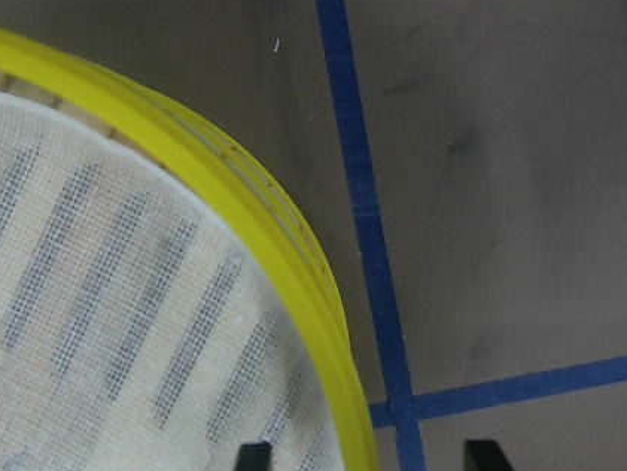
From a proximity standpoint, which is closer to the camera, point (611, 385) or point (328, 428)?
point (328, 428)

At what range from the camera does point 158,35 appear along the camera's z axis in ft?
0.804

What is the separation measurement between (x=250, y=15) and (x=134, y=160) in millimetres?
107

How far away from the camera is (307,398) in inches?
6.40

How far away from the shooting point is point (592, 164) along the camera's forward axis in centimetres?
25.4

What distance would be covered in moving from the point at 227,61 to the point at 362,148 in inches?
2.28

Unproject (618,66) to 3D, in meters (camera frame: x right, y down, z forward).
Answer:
(0.112, -0.062, 0.250)

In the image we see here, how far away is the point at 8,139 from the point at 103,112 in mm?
48

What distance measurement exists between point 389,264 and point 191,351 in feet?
0.349

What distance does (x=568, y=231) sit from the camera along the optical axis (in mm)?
257

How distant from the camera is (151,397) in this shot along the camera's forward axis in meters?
0.172

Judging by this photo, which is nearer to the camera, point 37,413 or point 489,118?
point 37,413

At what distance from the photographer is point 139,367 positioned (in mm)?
171

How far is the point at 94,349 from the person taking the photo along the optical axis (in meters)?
0.170

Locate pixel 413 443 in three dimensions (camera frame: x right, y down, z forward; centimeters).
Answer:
(3.8, 8.0, 26.5)

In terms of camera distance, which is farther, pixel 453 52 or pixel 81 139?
pixel 453 52

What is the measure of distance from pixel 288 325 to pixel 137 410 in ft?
0.150

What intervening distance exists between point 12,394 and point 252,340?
0.203ft

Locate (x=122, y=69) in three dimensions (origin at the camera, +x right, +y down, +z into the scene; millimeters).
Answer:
(-68, -60, 246)

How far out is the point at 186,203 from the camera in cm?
16.0

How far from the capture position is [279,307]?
0.160 metres
